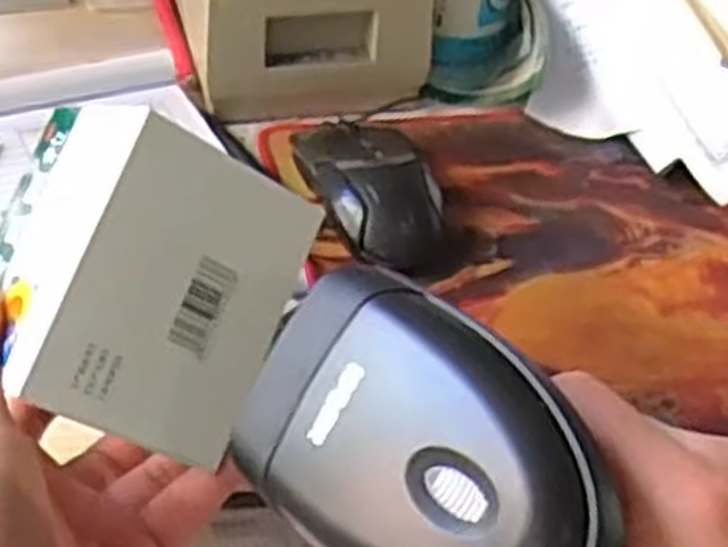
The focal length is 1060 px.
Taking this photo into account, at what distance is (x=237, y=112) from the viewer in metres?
0.60

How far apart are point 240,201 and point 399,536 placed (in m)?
0.13

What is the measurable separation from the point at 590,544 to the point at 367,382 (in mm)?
65

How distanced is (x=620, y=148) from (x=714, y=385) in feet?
0.60

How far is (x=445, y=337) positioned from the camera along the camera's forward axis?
26.6cm

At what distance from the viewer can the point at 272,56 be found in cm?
58.9

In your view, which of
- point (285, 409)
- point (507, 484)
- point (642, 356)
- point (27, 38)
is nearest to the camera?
point (507, 484)

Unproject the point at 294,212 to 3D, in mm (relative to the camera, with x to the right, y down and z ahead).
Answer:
(-23, -20, 347)

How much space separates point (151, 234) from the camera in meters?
0.32

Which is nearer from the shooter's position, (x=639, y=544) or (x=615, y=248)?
(x=639, y=544)

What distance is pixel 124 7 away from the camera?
725mm

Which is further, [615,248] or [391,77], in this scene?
[391,77]

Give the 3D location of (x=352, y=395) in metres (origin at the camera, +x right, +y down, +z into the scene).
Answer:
(-0.003, 0.030, 0.267)

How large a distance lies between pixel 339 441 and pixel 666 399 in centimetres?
23.7

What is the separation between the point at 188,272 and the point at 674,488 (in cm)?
15.5

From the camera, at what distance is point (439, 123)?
62.1 centimetres

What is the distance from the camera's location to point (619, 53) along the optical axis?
1.971ft

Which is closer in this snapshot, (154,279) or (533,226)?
(154,279)

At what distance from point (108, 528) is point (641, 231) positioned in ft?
1.07

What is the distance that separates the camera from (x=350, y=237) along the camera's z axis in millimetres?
512

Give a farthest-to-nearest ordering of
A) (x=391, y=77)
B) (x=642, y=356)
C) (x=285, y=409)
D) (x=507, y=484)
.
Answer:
(x=391, y=77)
(x=642, y=356)
(x=285, y=409)
(x=507, y=484)

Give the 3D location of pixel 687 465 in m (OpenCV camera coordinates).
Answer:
(0.076, 0.045, 0.259)

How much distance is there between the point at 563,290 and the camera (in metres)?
0.51
